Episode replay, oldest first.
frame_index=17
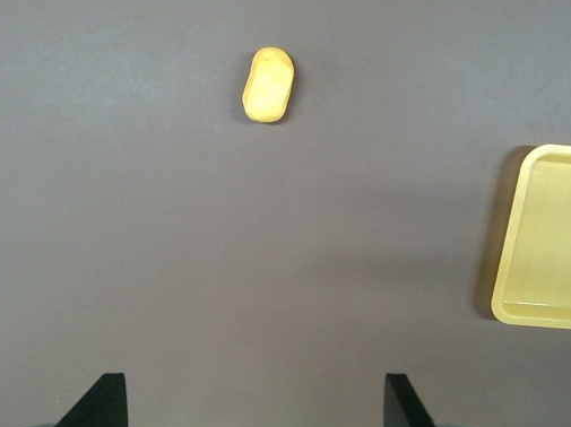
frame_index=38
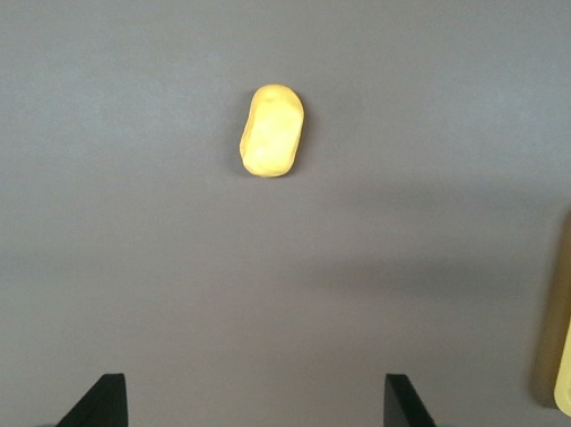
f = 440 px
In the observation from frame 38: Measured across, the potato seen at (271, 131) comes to 0.054m.
